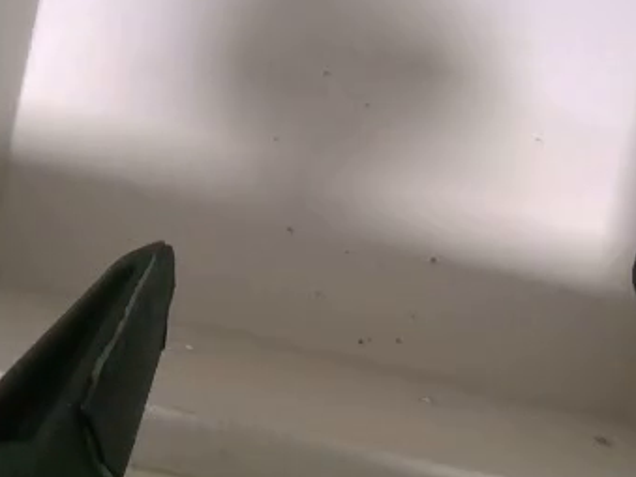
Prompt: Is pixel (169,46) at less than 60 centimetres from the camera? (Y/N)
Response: Y

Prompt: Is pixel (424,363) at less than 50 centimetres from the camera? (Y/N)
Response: Y

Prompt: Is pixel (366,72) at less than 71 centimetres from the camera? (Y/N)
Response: Y

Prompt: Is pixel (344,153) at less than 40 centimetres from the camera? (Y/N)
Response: Y

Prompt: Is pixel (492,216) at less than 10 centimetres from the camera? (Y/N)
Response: N

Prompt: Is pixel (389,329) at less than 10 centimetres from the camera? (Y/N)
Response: N

